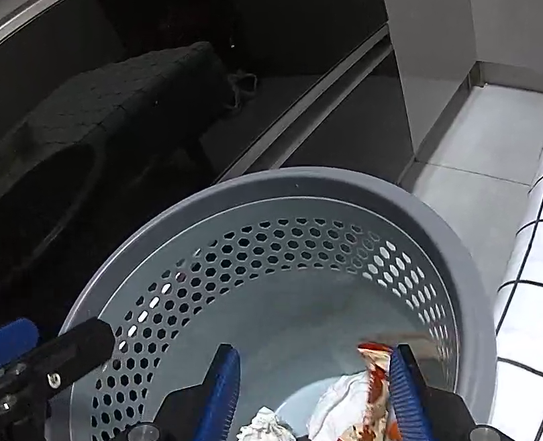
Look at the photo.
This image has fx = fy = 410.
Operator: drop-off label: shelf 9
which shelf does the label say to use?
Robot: shelf 9
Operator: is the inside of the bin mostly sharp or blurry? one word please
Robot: sharp
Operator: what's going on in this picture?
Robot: a gripper is reaching into a round grey bin with holes in its sides, where there's some crumpled white stuff and a red and white wrapper-like piece.
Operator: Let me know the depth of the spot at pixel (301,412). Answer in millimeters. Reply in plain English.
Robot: The spot at pixel (301,412) sits about 404 mm away.
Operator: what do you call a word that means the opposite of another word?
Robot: an antonym
